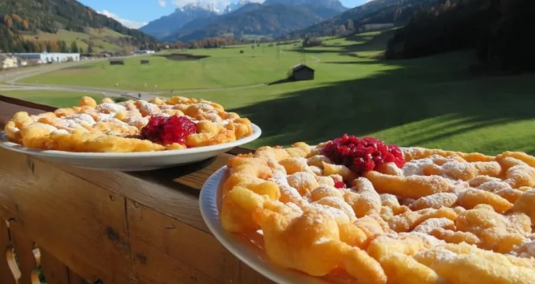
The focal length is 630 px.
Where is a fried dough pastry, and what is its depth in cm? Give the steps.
Position in the image: (123, 126)
Opposite edges: (4, 128), (249, 122)
Apparent span = sqrt((249 - 4)**2 + (128 - 122)**2) = 245 px
Real span ~ 24.0 cm
Distance from the camera = focal length * real span / apparent span = 630 * 24.0 / 245 = 61.7 cm
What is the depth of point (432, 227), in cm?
59.7
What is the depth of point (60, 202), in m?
0.63
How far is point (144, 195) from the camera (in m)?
0.61
